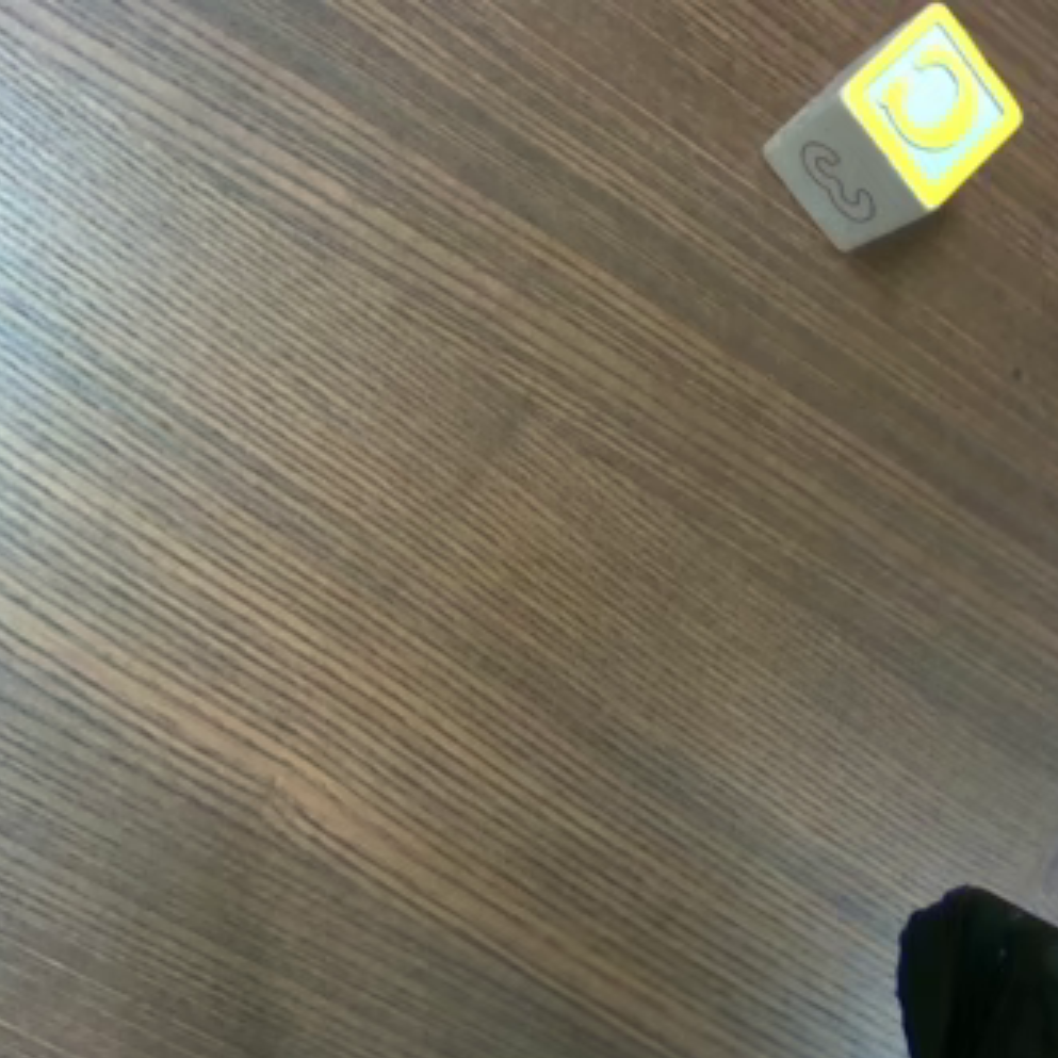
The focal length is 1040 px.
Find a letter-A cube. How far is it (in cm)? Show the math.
Position in the image: (899, 129)
Opposite edges: (845, 71), (947, 193)
Size in the image = √((947 - 845)² + (193 - 71)²) = 159 px
Physical size ≈ 3.1 cm
Distance = focal length × physical size / size in the image = 1040 × 3.1 / 159 = 20.3 cm
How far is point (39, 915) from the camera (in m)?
0.201
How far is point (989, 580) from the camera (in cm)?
23.8
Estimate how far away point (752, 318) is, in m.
0.227
